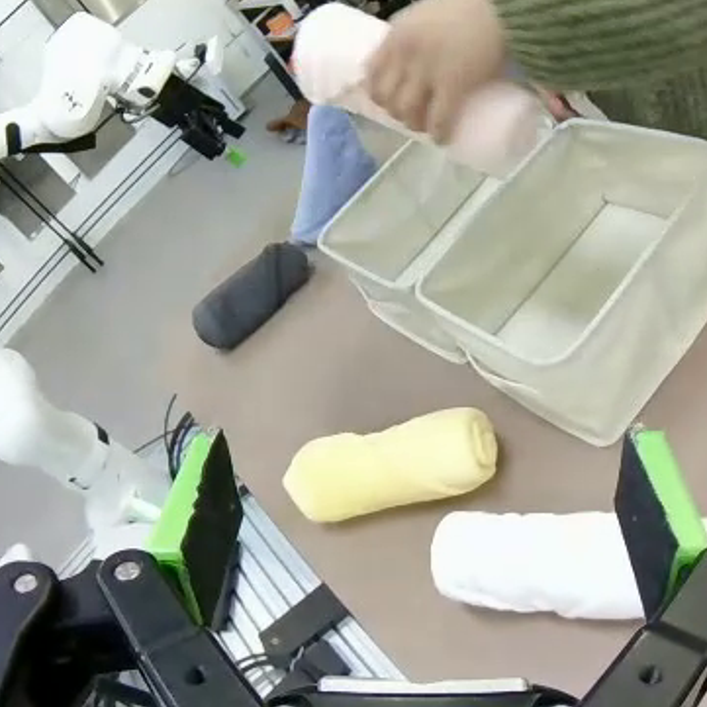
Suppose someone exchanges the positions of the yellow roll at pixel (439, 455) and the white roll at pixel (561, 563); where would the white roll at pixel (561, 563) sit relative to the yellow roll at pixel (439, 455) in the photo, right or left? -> left
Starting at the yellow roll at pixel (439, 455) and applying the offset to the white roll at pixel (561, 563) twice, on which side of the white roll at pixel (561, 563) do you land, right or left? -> right
